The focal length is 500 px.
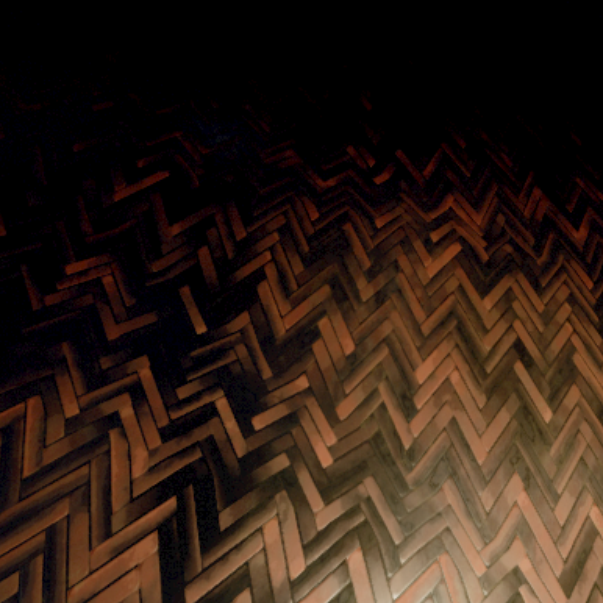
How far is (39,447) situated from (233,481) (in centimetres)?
106

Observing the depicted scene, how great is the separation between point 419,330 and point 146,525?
2.13 m

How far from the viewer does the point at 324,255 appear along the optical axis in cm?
390

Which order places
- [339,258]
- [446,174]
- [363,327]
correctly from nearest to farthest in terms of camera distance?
[363,327], [339,258], [446,174]

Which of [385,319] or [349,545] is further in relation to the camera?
[385,319]

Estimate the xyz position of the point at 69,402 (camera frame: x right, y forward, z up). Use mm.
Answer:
(-1319, 3063, -558)

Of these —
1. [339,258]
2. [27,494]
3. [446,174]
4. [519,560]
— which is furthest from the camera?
[446,174]

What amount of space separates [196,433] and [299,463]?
2.08 feet

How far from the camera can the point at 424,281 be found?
3.95 meters

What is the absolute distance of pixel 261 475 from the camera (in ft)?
10.1

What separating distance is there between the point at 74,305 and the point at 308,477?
182cm

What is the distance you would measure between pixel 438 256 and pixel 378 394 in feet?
4.41

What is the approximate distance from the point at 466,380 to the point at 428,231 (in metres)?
1.31

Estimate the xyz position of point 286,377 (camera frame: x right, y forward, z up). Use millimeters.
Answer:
(-84, 3373, -479)

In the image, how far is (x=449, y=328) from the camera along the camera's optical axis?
378 cm

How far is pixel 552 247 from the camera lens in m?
4.41

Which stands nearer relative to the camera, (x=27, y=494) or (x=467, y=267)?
(x=27, y=494)

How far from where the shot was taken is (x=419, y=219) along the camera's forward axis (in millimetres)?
4268

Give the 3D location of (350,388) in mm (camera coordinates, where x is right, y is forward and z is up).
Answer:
(340, 3417, -561)

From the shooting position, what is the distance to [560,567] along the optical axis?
3.12 meters

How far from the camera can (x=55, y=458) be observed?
2.92 metres

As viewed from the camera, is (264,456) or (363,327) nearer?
(264,456)

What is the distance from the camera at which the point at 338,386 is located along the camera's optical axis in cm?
341
